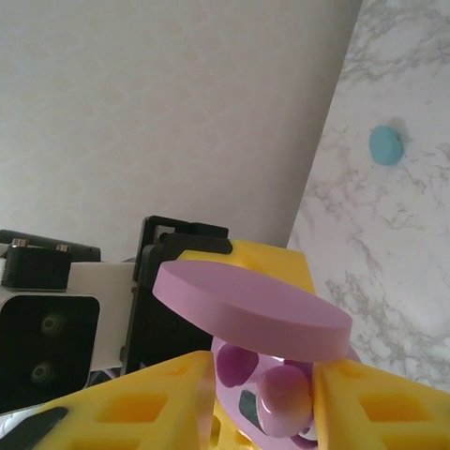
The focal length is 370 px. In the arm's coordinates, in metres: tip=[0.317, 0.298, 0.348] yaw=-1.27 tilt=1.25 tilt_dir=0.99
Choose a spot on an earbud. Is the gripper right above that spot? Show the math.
Earbud: pixel (284, 398)
Where the gripper would land: (285, 368)
Error right in the image ≈ -0.001 m
Error up in the image ≈ -0.008 m
Image right, in the arm's axes = (cos(yaw), sin(yaw)) = (cos(-1.27), sin(-1.27)) = (0.296, -0.955)
Image up, in the arm's axes = (-sin(yaw), cos(yaw)) = (0.955, 0.296)
Move = error right × image right + error up × image up = -0.001 × (0.296, -0.955) + (-0.008) × (0.955, 0.296) = (-0.008, -0.001) m
Goal = tip + move = (0.317, 0.298) + (-0.008, -0.001) = (0.309, 0.297) m
Distance to move = √((-0.008)² + (-0.001)²) = 0.008 m
Lined up (within 0.02 m)? 0.008 < 0.02, so yes
